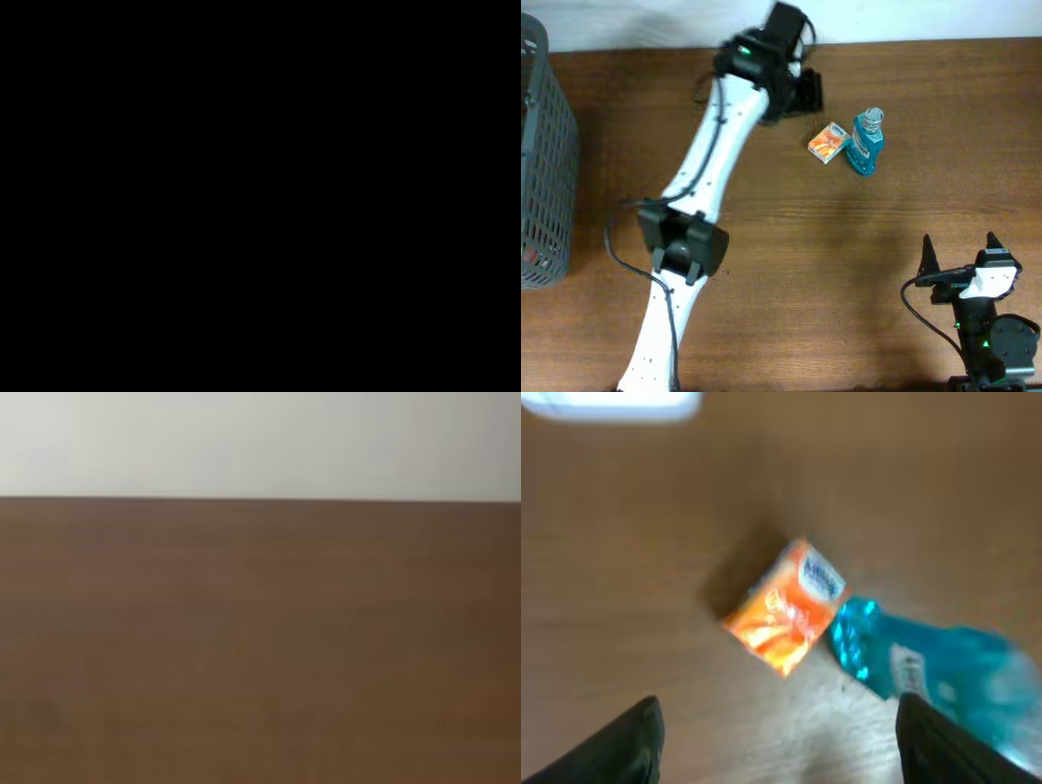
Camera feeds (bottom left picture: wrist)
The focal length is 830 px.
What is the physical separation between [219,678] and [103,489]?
24.9 centimetres

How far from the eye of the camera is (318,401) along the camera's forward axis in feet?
2.035

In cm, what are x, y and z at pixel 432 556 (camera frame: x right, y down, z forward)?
(10.9, -2.1, 58.7)

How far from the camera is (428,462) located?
0.662 metres

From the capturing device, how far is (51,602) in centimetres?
47.6

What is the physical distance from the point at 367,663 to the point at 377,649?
0.049 feet

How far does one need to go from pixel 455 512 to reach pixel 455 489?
27mm

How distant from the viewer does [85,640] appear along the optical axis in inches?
17.48

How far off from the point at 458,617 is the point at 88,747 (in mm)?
246

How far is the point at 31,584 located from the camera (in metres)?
0.491

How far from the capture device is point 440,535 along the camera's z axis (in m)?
0.618

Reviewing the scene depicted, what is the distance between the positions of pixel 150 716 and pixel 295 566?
19.0 cm

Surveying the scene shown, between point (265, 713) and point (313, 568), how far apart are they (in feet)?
0.535

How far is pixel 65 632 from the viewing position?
44.7 cm

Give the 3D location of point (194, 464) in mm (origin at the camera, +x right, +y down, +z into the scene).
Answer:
(-52, -93, 627)

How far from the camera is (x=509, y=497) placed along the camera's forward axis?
690 millimetres

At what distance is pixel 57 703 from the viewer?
1.281 ft

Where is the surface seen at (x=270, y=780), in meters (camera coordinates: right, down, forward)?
(0.003, 0.083, 0.367)
